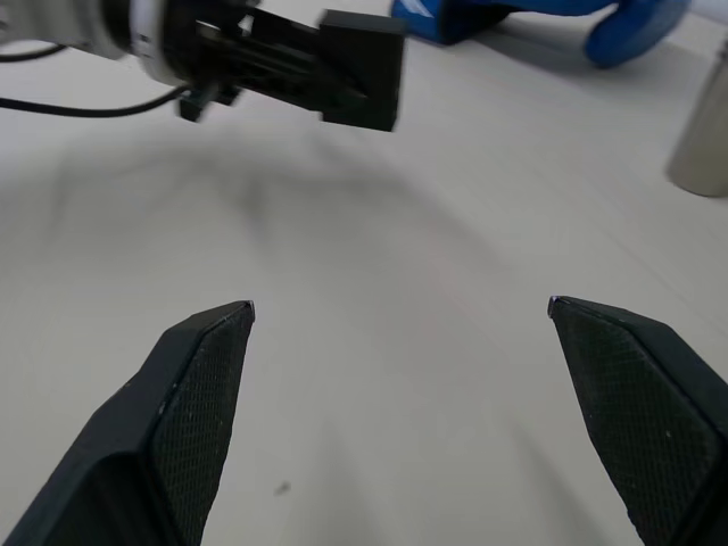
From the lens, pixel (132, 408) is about sixty-one millimetres away.
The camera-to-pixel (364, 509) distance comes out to one hundred sixty-four millimetres.
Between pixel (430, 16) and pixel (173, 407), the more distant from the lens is pixel (430, 16).
